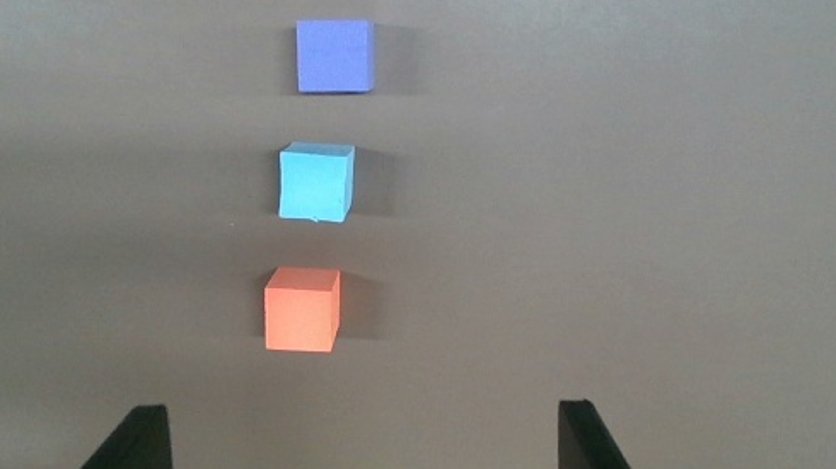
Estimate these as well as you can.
distance from fingertips to the orange block at (299, 294), in centimetres? Answer: About 44.9 cm.
distance from fingertips to the blue block at (314, 171), in centimetres? Answer: About 42.0 cm.
